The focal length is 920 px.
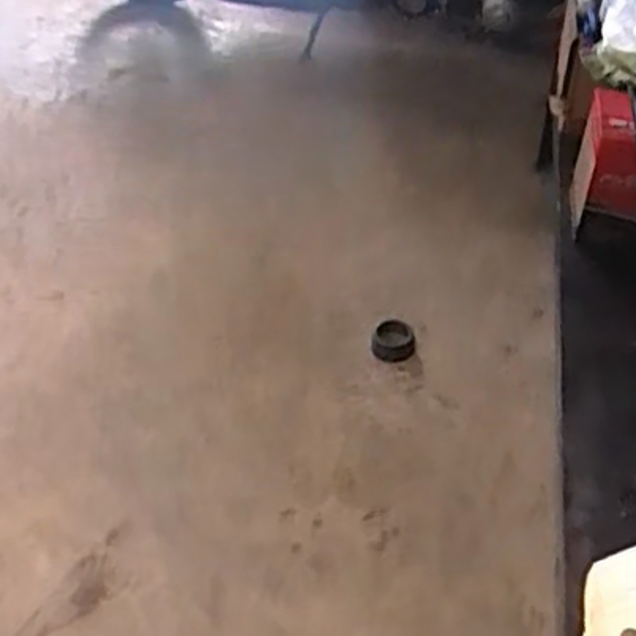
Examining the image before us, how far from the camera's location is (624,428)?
1.776 meters

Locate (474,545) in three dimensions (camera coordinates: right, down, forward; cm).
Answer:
(28.7, 41.6, 171.6)

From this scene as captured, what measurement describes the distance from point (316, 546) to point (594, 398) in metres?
0.619

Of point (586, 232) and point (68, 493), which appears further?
point (586, 232)

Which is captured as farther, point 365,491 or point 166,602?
point 365,491

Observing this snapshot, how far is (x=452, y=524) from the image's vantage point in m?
1.750

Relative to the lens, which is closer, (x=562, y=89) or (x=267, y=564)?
(x=267, y=564)

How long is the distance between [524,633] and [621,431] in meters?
0.436

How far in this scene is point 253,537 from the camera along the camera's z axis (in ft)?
5.815

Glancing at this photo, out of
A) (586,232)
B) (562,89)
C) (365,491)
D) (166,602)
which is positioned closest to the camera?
(166,602)

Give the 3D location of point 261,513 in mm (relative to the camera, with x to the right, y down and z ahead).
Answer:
(-109, 376, 1807)

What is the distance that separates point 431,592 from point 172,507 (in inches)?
20.36

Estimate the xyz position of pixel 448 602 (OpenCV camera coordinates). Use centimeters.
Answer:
(23.1, 49.8, 165.0)

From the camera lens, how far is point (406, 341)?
7.184ft

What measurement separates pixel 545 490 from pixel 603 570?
29.50 inches

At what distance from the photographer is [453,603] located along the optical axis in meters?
1.649

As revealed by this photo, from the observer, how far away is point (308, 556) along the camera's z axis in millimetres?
1729

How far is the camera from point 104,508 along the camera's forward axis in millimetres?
1790

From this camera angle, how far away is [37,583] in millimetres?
1612

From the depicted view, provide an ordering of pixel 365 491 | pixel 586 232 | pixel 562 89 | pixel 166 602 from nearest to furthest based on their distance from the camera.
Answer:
pixel 166 602
pixel 365 491
pixel 586 232
pixel 562 89

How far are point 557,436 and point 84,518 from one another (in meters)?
0.924

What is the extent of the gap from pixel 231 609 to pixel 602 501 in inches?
26.34

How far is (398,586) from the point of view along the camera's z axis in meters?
1.678
